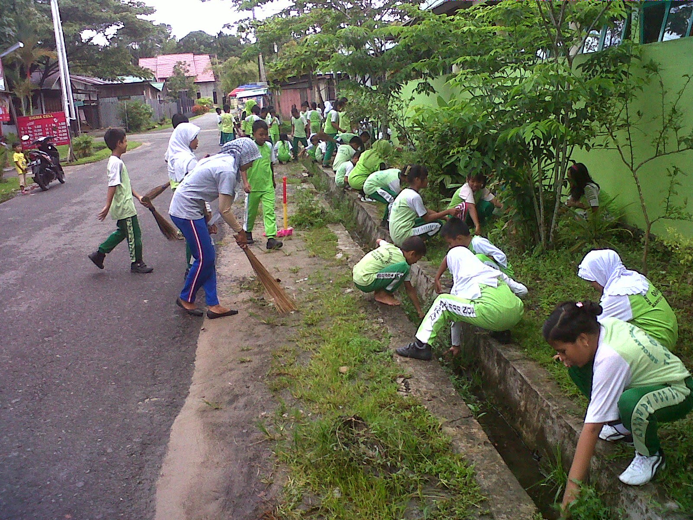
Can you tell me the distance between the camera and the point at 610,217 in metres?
6.18

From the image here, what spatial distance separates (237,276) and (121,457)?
3374 millimetres

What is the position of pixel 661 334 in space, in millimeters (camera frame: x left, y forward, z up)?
(-1780, 3332, -420)

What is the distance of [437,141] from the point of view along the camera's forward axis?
684 cm

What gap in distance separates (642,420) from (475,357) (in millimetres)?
2098

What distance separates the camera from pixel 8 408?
12.9 feet

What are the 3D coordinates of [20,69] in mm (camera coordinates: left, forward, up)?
(14301, 25875, 8371)

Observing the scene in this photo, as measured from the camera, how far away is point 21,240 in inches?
332

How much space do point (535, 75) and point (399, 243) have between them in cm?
245

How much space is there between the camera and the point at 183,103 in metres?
52.6

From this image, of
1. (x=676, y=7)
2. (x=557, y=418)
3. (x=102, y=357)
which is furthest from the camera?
(x=676, y=7)

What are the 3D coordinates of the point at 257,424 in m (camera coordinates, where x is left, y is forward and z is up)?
(0.55, 3.66, -1.02)

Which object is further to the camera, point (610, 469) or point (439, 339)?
point (439, 339)

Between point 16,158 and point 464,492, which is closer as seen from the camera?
point 464,492

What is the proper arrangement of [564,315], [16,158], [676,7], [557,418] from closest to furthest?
[564,315] < [557,418] < [676,7] < [16,158]

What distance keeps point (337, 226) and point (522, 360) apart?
5216 mm

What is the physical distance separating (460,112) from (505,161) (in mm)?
681

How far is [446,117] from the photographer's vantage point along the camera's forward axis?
5.34m

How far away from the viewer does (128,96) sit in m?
39.5

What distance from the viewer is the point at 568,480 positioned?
2.74 meters

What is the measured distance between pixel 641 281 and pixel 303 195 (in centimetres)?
788

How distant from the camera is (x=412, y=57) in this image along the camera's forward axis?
10.2 metres

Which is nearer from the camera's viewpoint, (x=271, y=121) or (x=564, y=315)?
(x=564, y=315)
